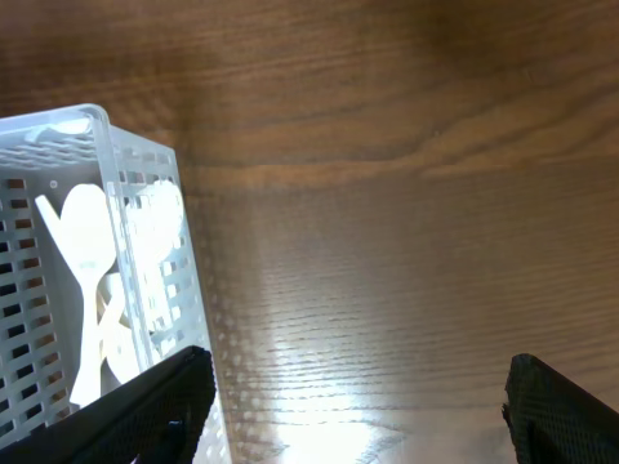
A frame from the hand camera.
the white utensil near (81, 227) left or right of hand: left
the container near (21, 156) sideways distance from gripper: 198 millimetres left
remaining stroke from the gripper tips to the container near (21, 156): 166 millimetres
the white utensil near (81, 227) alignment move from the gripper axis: 181 millimetres left, then 40 millimetres down
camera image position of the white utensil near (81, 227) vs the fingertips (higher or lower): higher
